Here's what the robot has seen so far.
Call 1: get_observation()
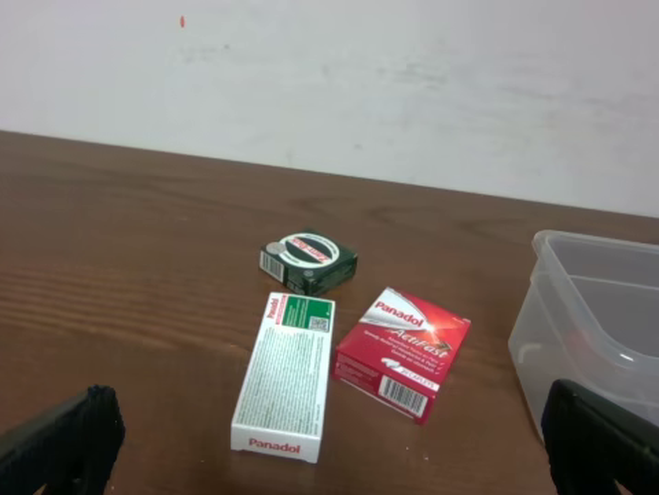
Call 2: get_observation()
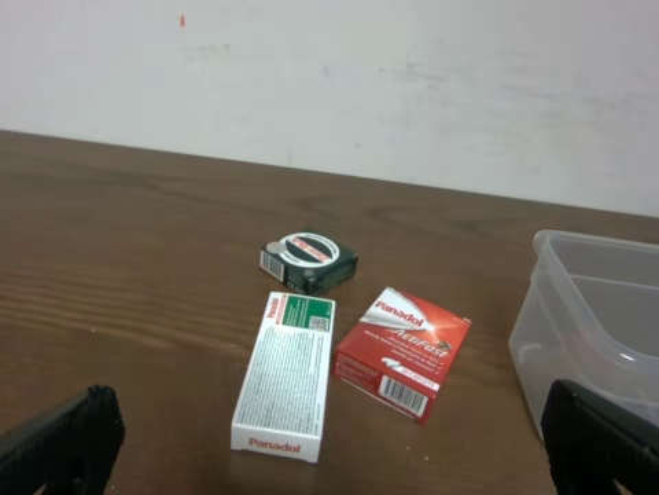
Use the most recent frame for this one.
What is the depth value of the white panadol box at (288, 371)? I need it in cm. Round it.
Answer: Approximately 28 cm.
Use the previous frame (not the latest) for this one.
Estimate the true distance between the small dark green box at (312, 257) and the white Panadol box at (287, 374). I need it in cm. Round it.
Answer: About 13 cm, straight-line.
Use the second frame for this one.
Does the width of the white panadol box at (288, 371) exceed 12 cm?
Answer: No.
